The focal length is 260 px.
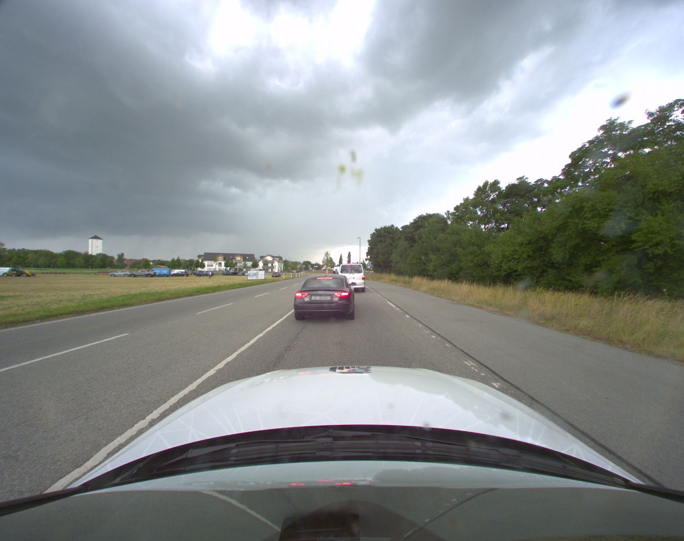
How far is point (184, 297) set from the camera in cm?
1577

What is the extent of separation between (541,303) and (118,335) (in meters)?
12.8

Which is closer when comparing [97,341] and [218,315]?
[97,341]

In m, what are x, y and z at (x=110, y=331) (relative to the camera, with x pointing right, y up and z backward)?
(-6.23, -1.62, -6.75)

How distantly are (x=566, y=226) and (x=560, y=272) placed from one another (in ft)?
8.91

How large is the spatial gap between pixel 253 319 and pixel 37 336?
5.09 m

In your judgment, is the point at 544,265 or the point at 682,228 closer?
the point at 682,228

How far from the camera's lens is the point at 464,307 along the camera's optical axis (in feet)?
35.8

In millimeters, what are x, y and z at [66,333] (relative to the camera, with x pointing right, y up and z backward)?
(-7171, -1638, -6552)

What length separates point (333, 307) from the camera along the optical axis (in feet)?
23.0

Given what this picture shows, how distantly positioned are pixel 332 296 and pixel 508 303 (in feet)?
26.3

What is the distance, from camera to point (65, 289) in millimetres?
29613

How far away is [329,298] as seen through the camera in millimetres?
7134

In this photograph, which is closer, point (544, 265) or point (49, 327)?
point (49, 327)

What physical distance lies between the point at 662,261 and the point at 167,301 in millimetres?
23479

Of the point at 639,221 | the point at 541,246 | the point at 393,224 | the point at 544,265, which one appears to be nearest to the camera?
the point at 639,221

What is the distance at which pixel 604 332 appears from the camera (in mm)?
6314

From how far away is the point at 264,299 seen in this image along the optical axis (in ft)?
44.6

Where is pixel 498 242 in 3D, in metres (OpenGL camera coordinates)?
(10.64, 1.83, -18.00)

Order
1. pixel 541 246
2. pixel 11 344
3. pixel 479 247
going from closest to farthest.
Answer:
pixel 11 344 < pixel 541 246 < pixel 479 247

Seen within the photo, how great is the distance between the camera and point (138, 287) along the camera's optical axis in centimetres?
3369

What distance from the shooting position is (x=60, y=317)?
29.2 ft

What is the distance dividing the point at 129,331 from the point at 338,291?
18.2 feet
